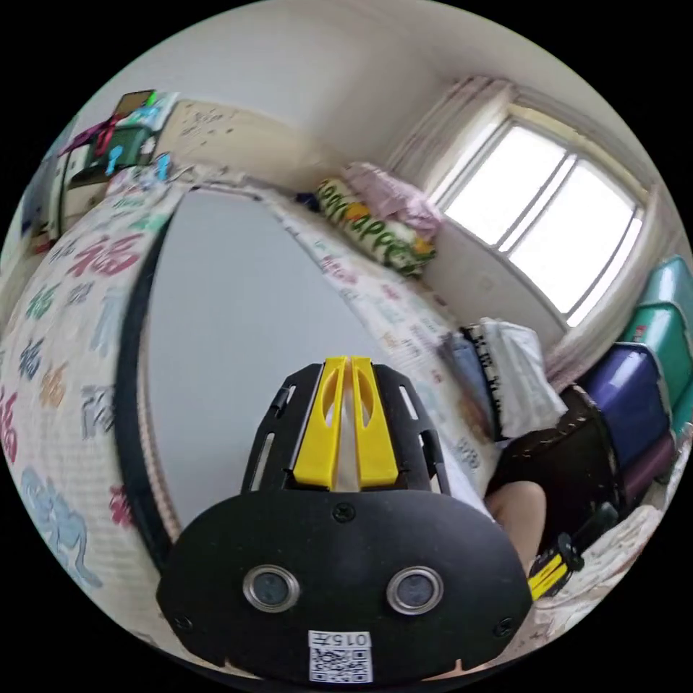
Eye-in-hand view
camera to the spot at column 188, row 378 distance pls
0.36 m
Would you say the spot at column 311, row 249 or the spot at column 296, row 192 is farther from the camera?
The spot at column 296, row 192
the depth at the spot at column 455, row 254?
2.13 m
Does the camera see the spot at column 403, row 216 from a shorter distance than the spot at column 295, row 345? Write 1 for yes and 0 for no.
0
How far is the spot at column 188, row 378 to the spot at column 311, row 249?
1.14 m
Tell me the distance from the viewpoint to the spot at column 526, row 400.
0.73 m
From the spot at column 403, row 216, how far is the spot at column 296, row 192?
1.77 m
